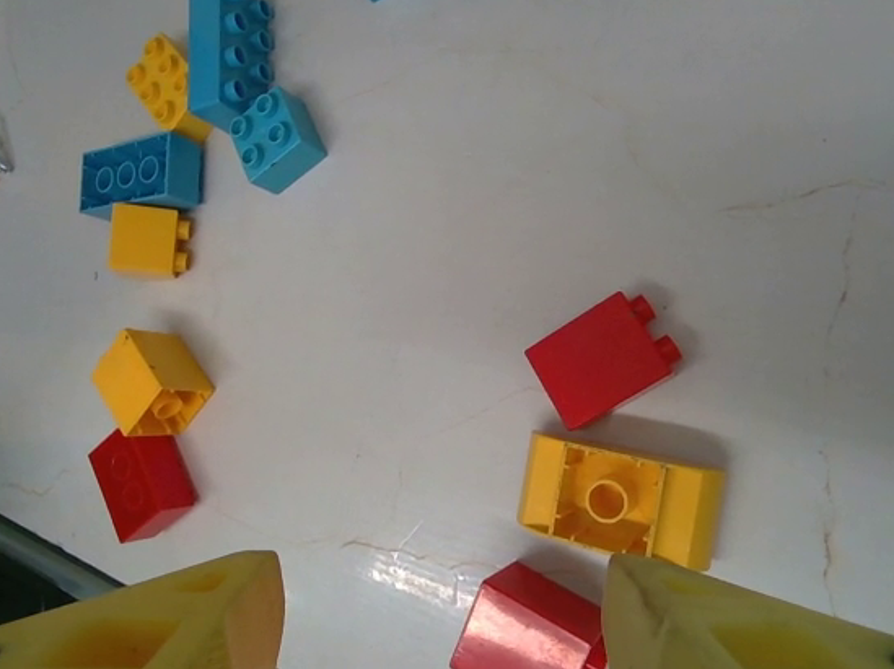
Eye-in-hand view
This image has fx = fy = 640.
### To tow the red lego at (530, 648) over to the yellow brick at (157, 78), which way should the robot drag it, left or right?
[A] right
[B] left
[B] left

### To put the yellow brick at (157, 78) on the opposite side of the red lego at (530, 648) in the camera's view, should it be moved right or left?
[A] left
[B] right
[B] right

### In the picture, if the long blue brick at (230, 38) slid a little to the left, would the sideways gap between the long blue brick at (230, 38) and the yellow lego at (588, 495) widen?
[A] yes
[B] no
[A] yes

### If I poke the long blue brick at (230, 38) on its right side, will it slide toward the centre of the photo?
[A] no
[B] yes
[A] no

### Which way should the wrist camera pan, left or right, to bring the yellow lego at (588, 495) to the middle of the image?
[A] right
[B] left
[A] right

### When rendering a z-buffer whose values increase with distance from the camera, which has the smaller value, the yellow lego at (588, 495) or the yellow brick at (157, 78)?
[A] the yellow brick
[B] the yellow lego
[B] the yellow lego

